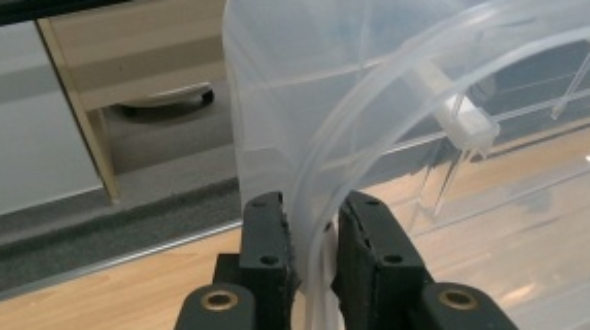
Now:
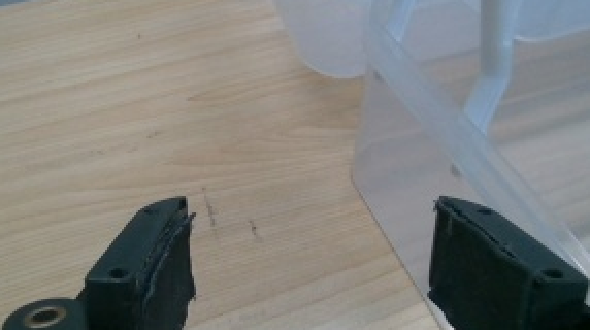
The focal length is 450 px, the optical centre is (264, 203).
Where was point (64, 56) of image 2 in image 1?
out of view
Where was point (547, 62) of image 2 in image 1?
out of view
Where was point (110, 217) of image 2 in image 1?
out of view
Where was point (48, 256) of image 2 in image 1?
out of view
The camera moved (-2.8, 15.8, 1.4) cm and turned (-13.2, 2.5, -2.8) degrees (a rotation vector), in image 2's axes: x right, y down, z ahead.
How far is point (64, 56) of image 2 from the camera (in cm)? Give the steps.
Same point in image 1: out of view, so can't triangulate
Estimated depth ≈ 34.8 cm
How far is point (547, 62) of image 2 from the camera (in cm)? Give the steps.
Same point in image 1: out of view, so can't triangulate
Estimated depth ≈ 33.1 cm
